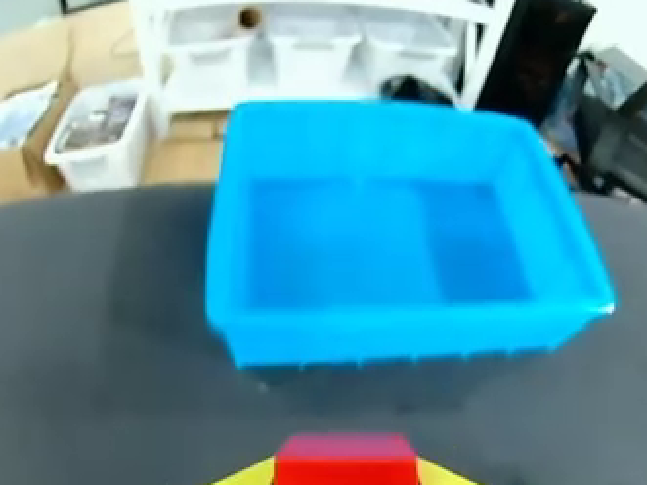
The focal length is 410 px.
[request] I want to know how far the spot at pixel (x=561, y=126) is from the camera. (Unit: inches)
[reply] Approximately 57.6 in
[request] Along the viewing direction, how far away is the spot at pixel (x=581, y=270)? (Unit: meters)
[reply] Approximately 0.222 m
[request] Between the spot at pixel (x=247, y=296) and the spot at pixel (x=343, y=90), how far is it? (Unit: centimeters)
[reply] Approximately 125.2 cm
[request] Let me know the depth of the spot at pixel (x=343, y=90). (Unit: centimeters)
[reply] Approximately 136.7 cm
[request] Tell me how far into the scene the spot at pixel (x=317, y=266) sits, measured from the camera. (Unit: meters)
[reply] Approximately 0.278 m
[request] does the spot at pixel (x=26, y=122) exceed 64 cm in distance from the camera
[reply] Yes
